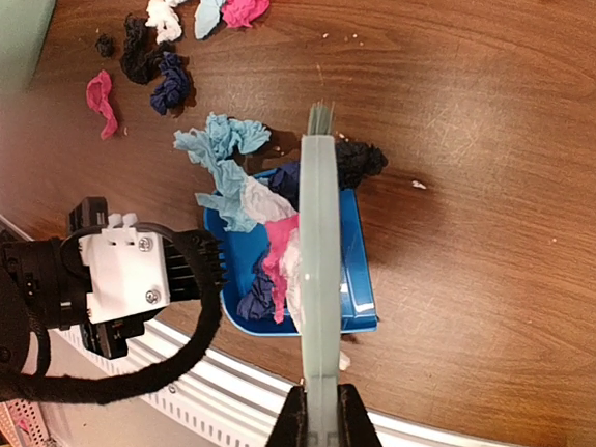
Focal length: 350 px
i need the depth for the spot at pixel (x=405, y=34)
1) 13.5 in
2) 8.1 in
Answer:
2
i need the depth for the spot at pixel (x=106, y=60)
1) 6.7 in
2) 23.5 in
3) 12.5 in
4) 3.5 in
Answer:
3
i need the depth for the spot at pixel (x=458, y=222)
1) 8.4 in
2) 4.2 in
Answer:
1
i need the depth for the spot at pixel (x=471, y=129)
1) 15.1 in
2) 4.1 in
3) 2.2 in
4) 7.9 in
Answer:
4
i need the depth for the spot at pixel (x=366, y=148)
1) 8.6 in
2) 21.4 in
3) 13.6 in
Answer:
1
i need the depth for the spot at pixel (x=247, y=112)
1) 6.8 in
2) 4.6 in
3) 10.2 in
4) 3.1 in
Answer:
3
